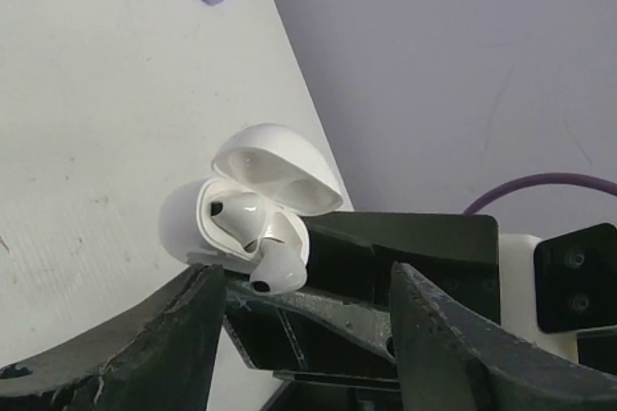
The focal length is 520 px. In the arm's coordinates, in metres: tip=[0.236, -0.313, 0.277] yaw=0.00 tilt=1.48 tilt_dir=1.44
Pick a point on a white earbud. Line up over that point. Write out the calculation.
White earbud: at (280, 272)
Going straight down, the gripper lands at: (279, 280)
Offset right in the picture ≈ -0.001 m
Offset up in the picture ≈ 0.002 m
Picture right, in the arm's axes = (cos(yaw), sin(yaw)) = (cos(0.00), sin(0.00)) = (1.000, 0.000)
Picture up, in the arm's axes = (-sin(yaw), cos(yaw)) = (0.000, 1.000)
Move = offset right * picture right + offset up * picture up = -0.001 * (1.000, 0.000) + 0.002 * (0.000, 1.000) = (-0.001, 0.002) m
New position = tip + move = (0.236, -0.313) + (-0.001, 0.002) = (0.235, -0.311) m
Distance to move = sqrt((-0.001)^2 + 0.002^2) = 0.002 m
Lined up before moving (within 0.02 m)? 0.002 < 0.02, so yes
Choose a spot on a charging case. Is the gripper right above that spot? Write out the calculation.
Charging case: at (268, 159)
Going straight down, the gripper lands at: (279, 280)
Offset right in the picture ≈ -0.025 m
Offset up in the picture ≈ 0.023 m
Picture right, in the arm's axes = (cos(yaw), sin(yaw)) = (cos(0.00), sin(0.00)) = (1.000, 0.000)
Picture up, in the arm's axes = (-sin(yaw), cos(yaw)) = (0.000, 1.000)
Move = offset right * picture right + offset up * picture up = -0.025 * (1.000, 0.000) + 0.023 * (0.000, 1.000) = (-0.025, 0.023) m
New position = tip + move = (0.236, -0.313) + (-0.025, 0.023) = (0.211, -0.290) m
Distance to move = sqrt((-0.025)^2 + 0.023^2) = 0.034 m
Lined up (within 0.02 m)? 0.034 >= 0.02, so no
